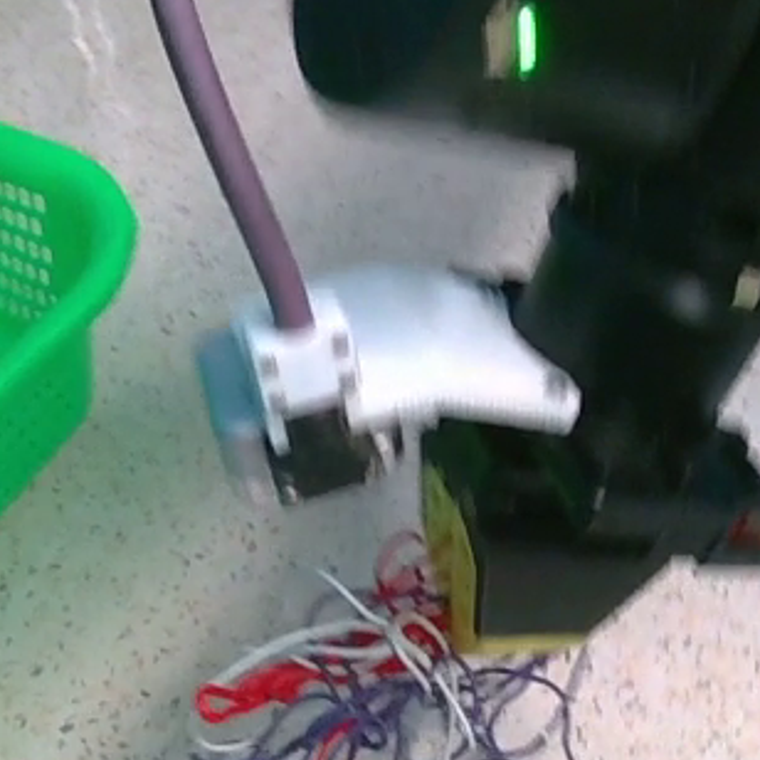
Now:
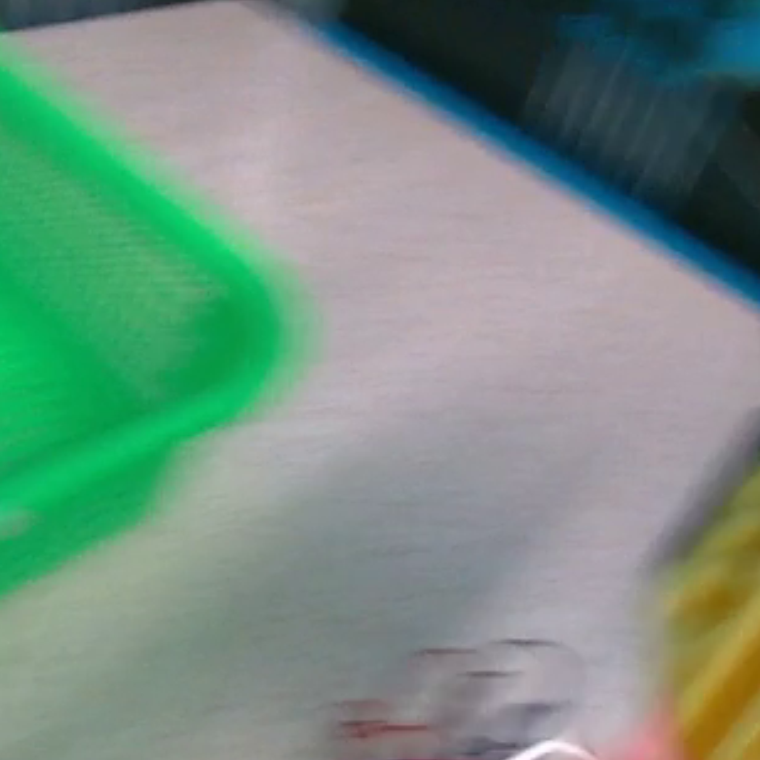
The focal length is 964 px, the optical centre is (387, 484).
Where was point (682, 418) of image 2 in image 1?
hidden
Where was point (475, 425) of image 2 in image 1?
[353, 220]
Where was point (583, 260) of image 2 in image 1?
hidden
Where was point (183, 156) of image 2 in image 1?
out of view
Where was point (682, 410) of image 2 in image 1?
hidden
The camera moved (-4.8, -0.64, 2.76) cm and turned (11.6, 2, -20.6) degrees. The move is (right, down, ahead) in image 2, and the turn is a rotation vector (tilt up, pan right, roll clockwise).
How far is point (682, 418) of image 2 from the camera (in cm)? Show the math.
Same point in image 1: hidden, so can't triangulate
Depth by eye ≈ 54.7 cm
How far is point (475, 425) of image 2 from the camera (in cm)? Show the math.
Same point in image 1: (353, 220)
Lens distortion: small
With the camera's turn undone = (353, 220) rotated by (-11.6, -2, 20.6) degrees = (379, 416)
Shift in x = 379 - 475 = -96 px
Pixels from centre = 379 - 387 = -8 px
Depth = (focal length · move right - pixels from centre · move ahead) / shift = (964 · (-4.8) - (-8) · 2.76) / (-96) = (-4627.2 - (-22.08)) / (-96) = -4605.12 / (-96) = 48.0 cm
